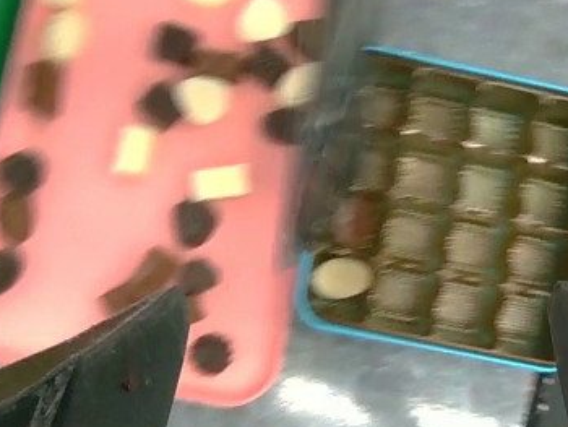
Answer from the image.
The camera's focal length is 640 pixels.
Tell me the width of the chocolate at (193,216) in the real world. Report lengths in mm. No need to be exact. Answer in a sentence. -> In reality, the chocolate at (193,216) is 28 millimeters wide.
